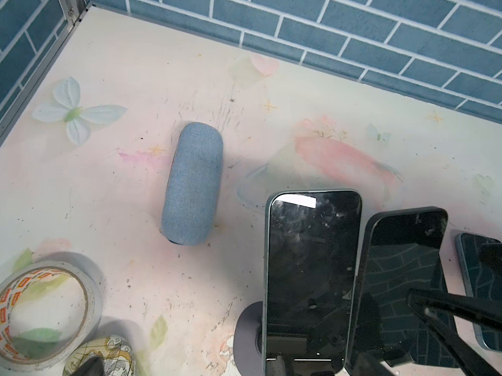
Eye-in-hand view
Question: Is the dark phone at [313, 221] leftward or rightward of the gripper?
Answer: right

Question: How far is it from the fingertips to the tape roll at [9, 354] (m)? Just the number.
Answer: 0.240

Question: Let me know the depth of the dark phone at [313, 221]. Report lengths in m. Just the number.
Answer: 0.179

Question: The phone stand at [248, 329]: nearer than 0.09 m to the end effector's fingertips? (Y/N)
Answer: N

